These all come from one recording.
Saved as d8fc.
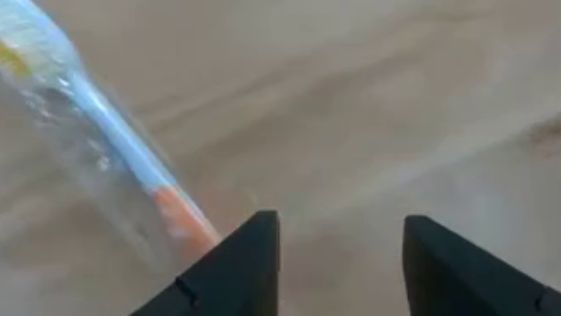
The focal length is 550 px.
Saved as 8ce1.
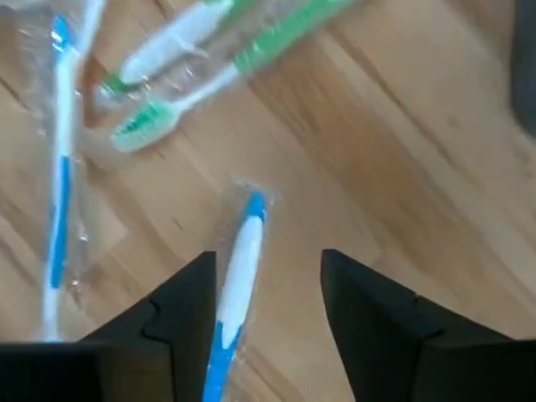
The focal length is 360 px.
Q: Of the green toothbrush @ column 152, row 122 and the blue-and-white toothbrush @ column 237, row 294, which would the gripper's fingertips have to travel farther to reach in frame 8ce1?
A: green toothbrush
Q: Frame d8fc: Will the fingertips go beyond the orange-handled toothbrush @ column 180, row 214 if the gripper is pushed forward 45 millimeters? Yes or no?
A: yes
